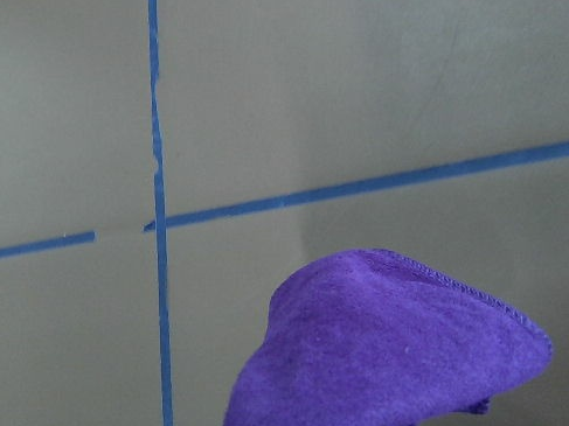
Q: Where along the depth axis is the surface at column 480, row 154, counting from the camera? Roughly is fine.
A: ~372mm
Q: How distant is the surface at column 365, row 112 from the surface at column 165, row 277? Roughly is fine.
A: ~209mm
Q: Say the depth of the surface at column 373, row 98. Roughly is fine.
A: ~405mm
